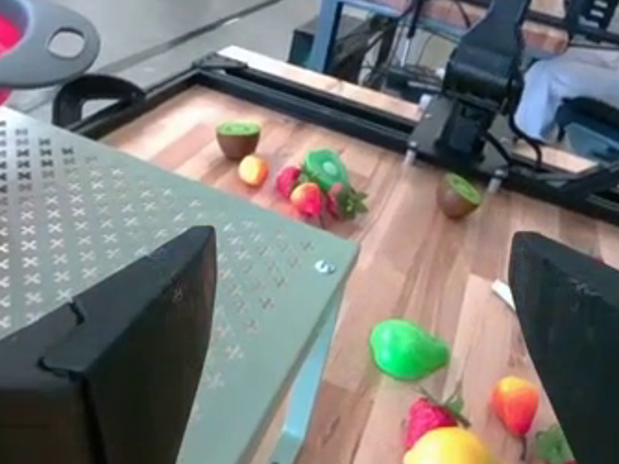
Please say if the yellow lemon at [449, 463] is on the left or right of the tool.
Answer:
Right, as far as I can tell.
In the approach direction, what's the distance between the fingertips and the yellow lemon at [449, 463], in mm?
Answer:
Roughly 163 mm.
